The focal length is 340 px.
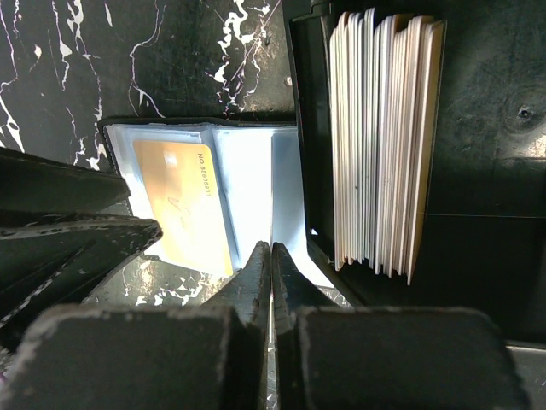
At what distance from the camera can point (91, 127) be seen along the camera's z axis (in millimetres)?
210

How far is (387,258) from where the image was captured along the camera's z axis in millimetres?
120

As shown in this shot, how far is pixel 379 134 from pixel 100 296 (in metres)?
0.294

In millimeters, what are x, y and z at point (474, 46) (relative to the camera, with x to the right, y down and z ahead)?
(78, -63, 129)

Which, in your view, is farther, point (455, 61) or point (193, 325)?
point (455, 61)

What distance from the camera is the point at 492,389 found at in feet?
0.097

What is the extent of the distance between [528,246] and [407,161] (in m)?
0.077

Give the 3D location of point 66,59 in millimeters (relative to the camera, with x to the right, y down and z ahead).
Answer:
(-122, -87, 192)

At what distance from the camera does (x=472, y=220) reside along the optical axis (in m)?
0.156

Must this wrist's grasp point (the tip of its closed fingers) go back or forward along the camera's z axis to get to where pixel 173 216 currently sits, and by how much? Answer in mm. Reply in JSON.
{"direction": "forward", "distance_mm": 56}

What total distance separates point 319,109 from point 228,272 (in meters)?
0.124

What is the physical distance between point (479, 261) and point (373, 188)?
0.188 ft

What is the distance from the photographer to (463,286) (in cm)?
11.9

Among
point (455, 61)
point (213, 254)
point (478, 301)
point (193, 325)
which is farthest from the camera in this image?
point (213, 254)

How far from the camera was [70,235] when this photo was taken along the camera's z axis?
0.137 metres

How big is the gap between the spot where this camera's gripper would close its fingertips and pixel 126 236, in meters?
0.070

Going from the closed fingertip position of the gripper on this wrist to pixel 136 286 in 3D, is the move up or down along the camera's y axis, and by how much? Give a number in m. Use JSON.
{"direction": "down", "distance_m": 0.045}

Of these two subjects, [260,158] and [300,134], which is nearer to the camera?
[300,134]

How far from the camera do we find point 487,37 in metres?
0.127

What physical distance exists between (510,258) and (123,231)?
165mm

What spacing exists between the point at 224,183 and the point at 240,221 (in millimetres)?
24

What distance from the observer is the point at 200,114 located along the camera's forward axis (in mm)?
183

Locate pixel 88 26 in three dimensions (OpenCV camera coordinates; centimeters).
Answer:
(-10.1, -9.8, 17.8)

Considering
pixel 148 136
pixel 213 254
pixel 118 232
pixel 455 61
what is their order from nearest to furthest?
pixel 455 61, pixel 118 232, pixel 148 136, pixel 213 254

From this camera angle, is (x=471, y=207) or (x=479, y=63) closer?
(x=479, y=63)

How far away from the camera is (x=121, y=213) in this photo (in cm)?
23.0

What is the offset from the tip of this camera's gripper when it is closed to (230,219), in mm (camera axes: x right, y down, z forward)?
(-25, -13, 44)
